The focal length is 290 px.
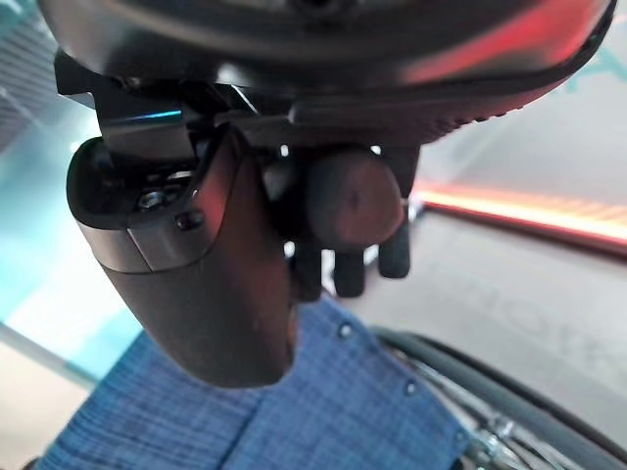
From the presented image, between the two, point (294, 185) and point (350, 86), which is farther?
point (294, 185)

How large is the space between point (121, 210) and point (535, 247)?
3.309ft

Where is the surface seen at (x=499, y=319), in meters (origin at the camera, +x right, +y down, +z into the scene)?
(0.483, 0.194, 0.764)

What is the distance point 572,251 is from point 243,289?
954mm

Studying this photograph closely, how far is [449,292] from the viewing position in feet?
3.062

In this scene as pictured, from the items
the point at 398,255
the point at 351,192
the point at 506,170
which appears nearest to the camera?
the point at 351,192

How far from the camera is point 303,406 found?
0.785 ft

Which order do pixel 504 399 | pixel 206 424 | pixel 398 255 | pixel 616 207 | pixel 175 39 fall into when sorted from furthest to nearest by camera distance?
pixel 616 207 > pixel 504 399 > pixel 206 424 > pixel 398 255 > pixel 175 39

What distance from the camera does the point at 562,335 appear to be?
0.643 m

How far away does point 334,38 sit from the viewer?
0.137ft

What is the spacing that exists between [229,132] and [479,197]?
1079 mm

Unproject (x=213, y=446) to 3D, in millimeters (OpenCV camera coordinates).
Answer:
(-69, 139, 203)

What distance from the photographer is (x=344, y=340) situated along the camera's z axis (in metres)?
0.263

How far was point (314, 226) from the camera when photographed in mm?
76

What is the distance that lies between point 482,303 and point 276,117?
0.928 m

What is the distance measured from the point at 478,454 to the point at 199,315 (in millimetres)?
418

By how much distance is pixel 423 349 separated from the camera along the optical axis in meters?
0.338

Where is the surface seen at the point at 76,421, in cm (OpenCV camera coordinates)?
(-12.7, 9.5, 15.7)

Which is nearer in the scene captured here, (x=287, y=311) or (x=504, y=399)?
(x=287, y=311)

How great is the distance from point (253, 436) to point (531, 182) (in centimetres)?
87.4

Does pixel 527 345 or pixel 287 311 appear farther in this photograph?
pixel 527 345

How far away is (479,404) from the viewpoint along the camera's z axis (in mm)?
329

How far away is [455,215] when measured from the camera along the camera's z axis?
1.140 m
